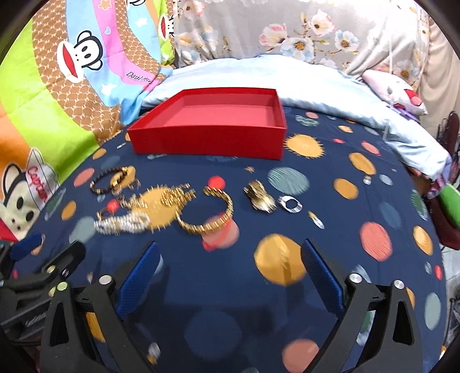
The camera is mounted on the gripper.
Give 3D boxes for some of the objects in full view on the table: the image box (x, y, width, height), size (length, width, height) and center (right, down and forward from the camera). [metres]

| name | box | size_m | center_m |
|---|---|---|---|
| gold hair claw clip | [243, 180, 34, 33] | [0.040, 0.021, 0.019] | [0.029, 0.011, 0.183] |

